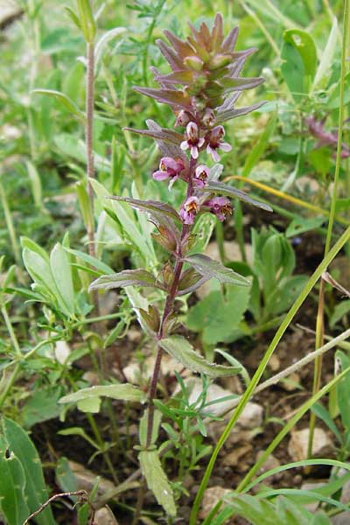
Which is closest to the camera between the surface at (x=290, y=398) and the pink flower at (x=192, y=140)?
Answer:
pink flower at (x=192, y=140)
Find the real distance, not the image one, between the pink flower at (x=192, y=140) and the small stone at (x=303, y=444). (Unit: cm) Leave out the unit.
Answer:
14.7
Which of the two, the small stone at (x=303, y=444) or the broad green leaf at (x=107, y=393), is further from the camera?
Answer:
small stone
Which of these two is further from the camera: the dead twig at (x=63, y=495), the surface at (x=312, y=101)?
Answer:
surface at (x=312, y=101)
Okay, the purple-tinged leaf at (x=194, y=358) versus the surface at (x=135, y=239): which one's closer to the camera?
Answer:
purple-tinged leaf at (x=194, y=358)
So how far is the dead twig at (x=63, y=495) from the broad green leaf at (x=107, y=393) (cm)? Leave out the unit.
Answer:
3.8
